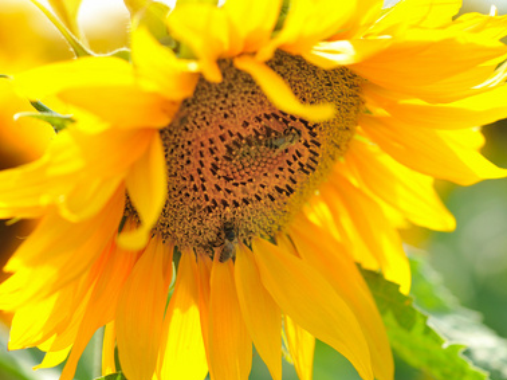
The maximum extent of the brown seed disc is roughly 0.088m.
The physical length of the bee near (x=228, y=243) comes to roughly 0.014m.
The real width of the bee near (x=228, y=243) is roughly 0.005m.
Measured point to point, the brown seed disc near (x=251, y=153) and the bee near (x=228, y=243) are 0.038m apart.
